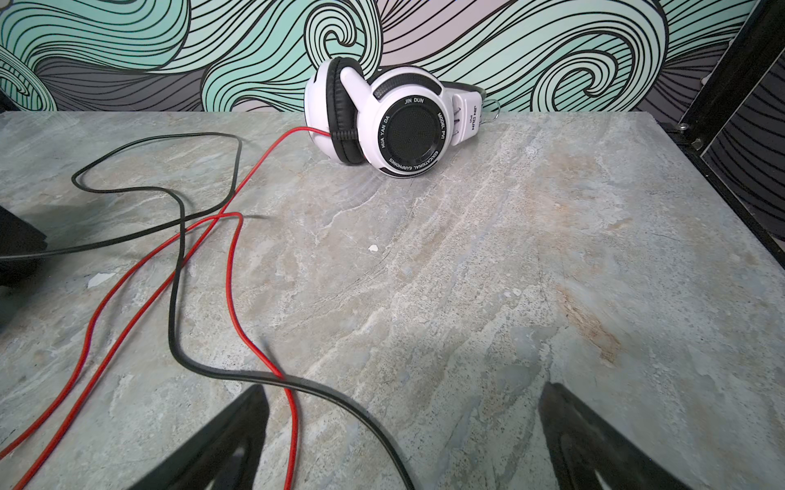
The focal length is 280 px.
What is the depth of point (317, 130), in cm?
27.1
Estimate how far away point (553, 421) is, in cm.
7.9
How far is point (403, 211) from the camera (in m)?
0.275
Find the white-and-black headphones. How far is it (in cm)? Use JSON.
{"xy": [393, 119], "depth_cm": 24.7}
